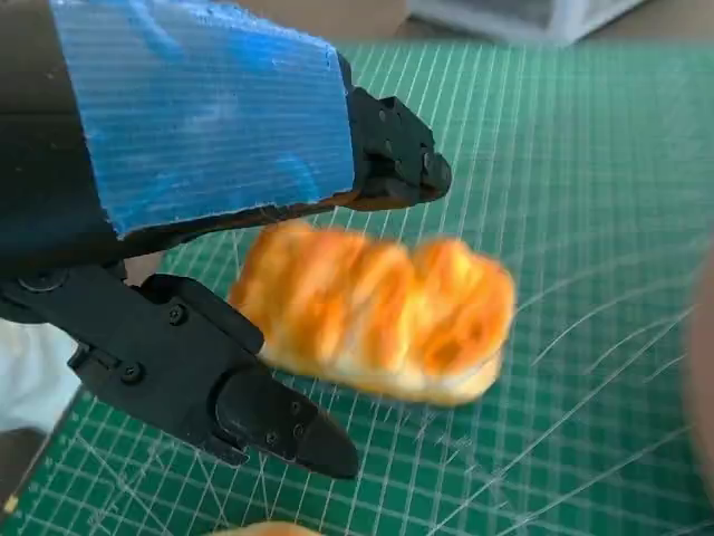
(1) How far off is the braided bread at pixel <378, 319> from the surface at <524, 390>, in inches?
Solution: 2.7 in or so.
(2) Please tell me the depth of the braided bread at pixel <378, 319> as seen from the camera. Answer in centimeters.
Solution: Looks like 14.7 cm.
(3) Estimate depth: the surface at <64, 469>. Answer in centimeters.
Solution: Estimated at 18.5 cm.
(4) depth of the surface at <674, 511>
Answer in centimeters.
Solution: The depth is 14.1 cm.
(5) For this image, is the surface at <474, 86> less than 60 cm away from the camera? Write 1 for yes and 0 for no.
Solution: 1
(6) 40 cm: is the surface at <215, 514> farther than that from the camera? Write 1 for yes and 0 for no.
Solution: 0
